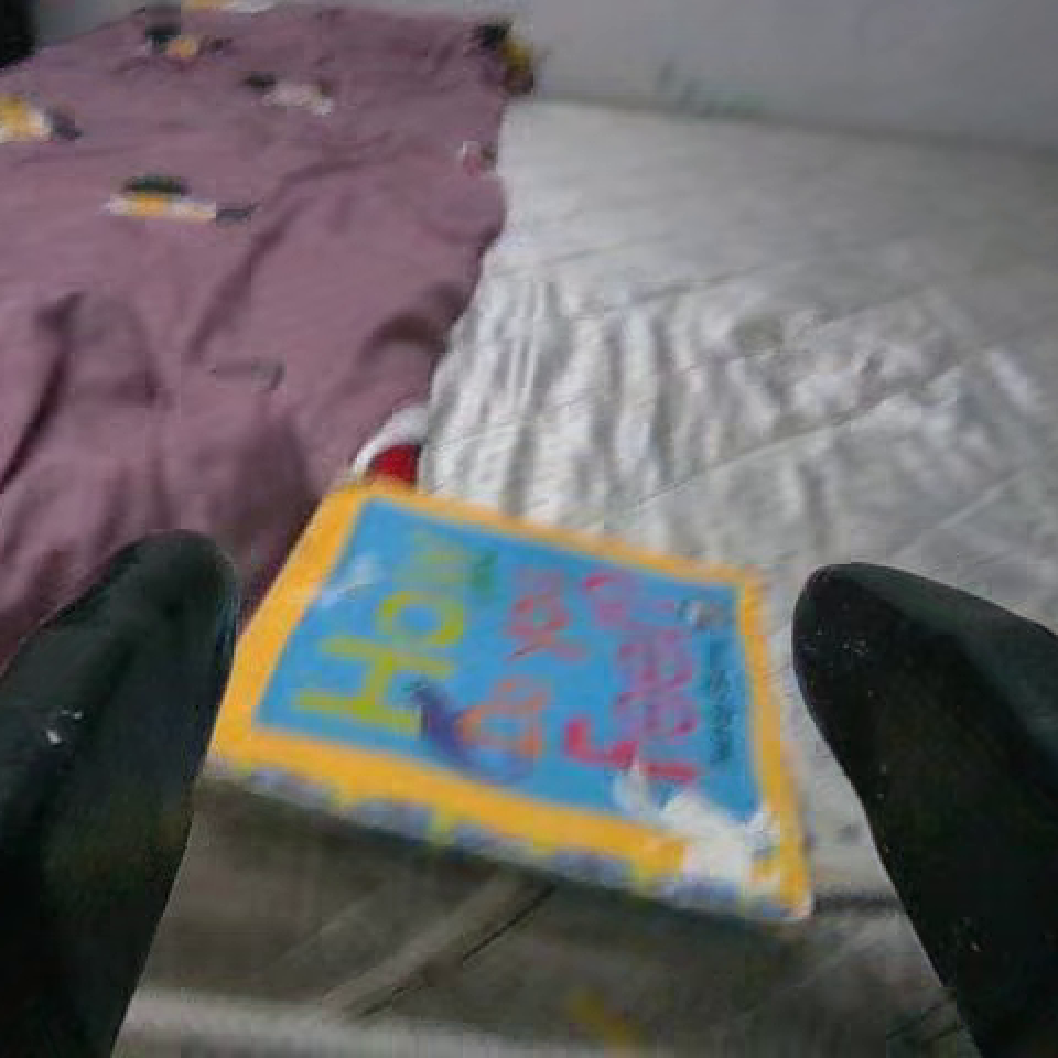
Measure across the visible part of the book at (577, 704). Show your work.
Actual span: about 18.8 cm
Endpoints: (251, 621), (783, 757)
Apparent span = sqrt((783 - 251)^2 + (757 - 621)^2) = 549 px
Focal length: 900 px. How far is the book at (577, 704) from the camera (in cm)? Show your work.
Distance from the camera = focal length * actual span / apparent span = 900 * 18.8 / 549 = 30.8 cm
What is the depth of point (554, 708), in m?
0.305
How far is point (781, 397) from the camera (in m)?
0.564
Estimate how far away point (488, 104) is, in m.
1.200
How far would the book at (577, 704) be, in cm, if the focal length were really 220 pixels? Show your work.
Distance from the camera = focal length * actual span / apparent span = 220 * 18.8 / 549 = 7.5 cm
